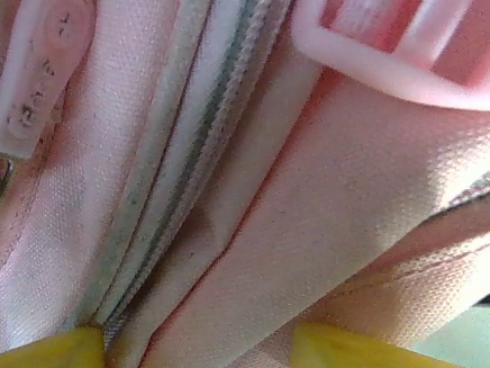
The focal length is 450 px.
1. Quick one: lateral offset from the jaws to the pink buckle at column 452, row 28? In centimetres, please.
right 3.2 centimetres
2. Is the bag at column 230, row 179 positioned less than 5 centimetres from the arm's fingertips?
yep
